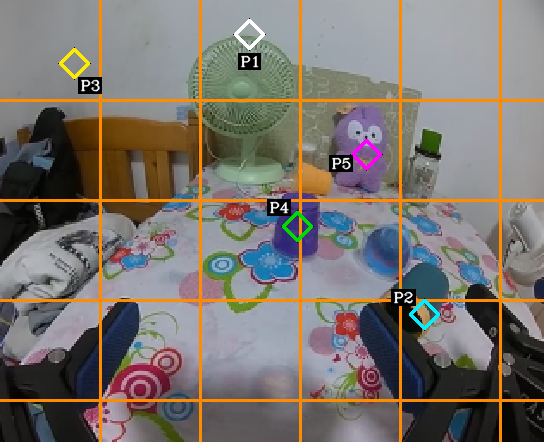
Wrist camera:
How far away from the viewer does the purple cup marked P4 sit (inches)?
13.7 inches
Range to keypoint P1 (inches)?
22.4 inches
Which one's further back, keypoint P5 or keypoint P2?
keypoint P5
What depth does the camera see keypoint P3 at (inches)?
24.0 inches
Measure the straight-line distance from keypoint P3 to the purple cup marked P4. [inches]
37.7 inches
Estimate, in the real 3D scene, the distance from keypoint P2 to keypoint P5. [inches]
17.7 inches
